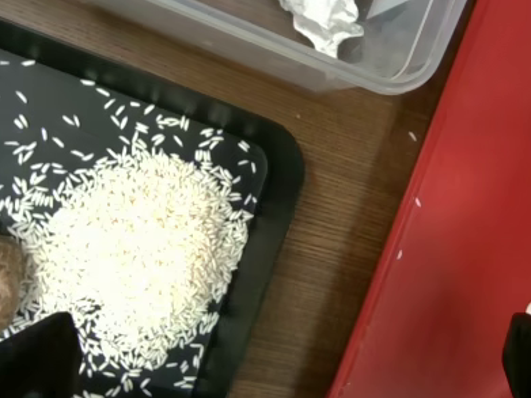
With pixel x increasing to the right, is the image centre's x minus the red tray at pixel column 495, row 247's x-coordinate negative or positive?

negative

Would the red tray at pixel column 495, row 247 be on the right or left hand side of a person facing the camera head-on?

left

